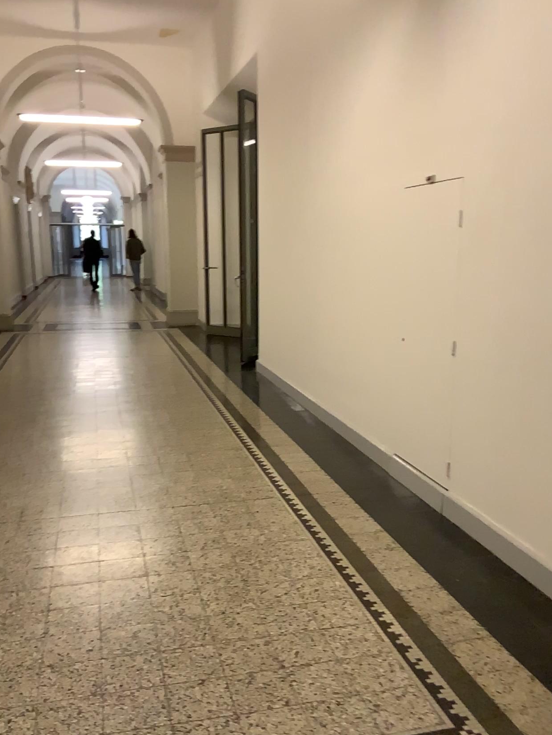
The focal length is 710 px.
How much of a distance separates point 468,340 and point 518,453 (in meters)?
0.66

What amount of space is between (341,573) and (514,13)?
2.49m

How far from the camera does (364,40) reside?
4.66 meters

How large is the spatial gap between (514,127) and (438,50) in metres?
0.90

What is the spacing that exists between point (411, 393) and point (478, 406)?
0.77 meters

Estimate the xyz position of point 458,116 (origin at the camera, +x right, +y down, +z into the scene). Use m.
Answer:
(0.89, -1.23, 3.50)

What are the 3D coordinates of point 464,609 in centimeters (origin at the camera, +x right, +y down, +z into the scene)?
(74, 96, 277)

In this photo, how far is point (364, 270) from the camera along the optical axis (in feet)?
15.9

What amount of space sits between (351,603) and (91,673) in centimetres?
104

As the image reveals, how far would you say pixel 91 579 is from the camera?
303cm

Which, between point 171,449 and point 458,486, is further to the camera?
point 171,449

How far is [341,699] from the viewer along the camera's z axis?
223 centimetres

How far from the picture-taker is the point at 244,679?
2.33 metres

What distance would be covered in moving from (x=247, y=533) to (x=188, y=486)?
77 centimetres

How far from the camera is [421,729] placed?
2.10 m

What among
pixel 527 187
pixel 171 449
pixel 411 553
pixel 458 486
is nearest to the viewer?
pixel 527 187

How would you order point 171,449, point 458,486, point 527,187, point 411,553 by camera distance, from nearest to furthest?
point 527,187 < point 411,553 < point 458,486 < point 171,449

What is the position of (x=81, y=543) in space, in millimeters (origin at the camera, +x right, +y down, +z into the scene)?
(-935, 846, 3393)

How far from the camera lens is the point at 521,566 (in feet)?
10.1

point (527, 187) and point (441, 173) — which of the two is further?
point (441, 173)

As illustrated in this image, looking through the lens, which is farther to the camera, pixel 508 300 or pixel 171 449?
pixel 171 449

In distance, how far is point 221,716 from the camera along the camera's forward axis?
2150 mm

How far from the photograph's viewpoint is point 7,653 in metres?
2.49
